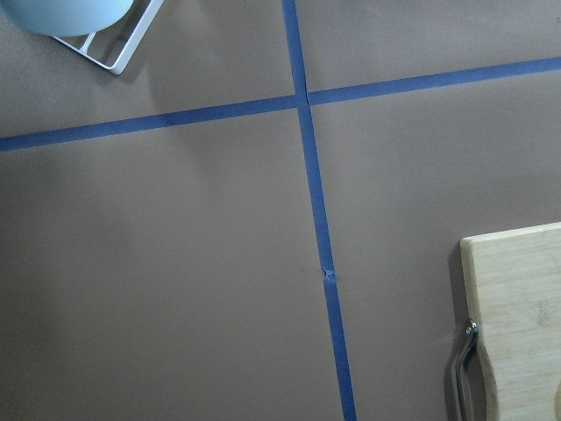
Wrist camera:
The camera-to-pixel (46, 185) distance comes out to 30 cm.
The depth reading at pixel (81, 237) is 30 cm.
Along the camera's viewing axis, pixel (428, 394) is 32 cm out.
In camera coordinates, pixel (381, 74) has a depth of 31 cm.
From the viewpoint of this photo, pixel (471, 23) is 31 cm away.
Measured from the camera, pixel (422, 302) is 32 cm away.
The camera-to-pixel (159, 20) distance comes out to 30 cm.
